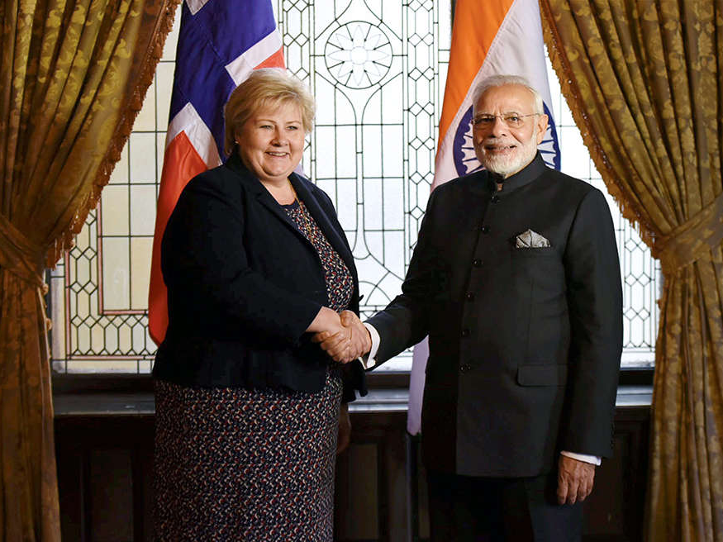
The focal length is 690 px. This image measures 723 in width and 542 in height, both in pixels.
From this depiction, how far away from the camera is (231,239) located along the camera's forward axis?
177 cm

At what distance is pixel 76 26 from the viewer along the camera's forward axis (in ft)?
8.37

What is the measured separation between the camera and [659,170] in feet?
8.27

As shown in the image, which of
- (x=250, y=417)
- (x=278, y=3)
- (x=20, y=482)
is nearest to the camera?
(x=250, y=417)

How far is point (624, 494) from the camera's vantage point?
2769 mm

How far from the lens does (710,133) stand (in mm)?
2541

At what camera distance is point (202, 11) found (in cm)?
265

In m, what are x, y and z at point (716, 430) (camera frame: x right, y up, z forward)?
(1.28, -0.57, 2.48)

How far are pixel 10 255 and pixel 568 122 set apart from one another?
7.56ft

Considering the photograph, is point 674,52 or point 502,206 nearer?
point 502,206

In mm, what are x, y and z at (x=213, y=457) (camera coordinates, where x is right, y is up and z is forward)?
(-383, -482, 1778)

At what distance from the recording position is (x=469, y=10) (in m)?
2.62

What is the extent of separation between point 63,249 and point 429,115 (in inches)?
62.2

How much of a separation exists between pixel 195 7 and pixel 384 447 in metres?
1.87

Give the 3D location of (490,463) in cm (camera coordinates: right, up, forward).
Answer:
(33, -50, 177)

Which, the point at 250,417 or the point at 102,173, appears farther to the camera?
the point at 102,173

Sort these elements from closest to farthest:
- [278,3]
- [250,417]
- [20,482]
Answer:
[250,417] < [20,482] < [278,3]

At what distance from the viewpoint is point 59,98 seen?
8.34 feet

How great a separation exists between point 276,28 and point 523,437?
70.2 inches

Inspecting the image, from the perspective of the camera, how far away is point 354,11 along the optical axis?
2.96 m

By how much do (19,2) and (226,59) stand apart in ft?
2.58

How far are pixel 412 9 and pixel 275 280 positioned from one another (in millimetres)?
1687

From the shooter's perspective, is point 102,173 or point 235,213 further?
point 102,173
